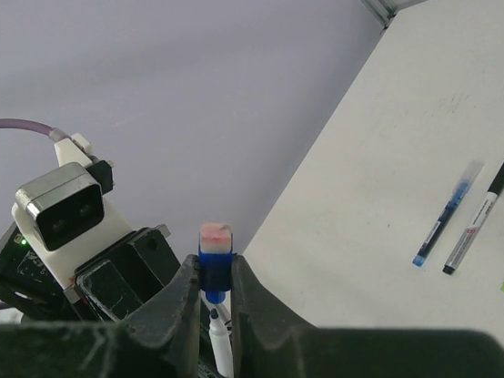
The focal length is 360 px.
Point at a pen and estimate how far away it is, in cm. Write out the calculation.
Pixel: (472, 168)
Endpoints: (416, 264), (477, 161)
Apparent size = sqrt((477 - 416)**2 + (264 - 161)**2) = 120 px
Real size ~ 14.5 cm
Distance from the camera = focal length * real size / apparent size = 360 * 14.5 / 120 = 43.5 cm
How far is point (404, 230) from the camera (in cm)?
45.6
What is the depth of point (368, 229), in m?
0.508
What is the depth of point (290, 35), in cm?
73.7
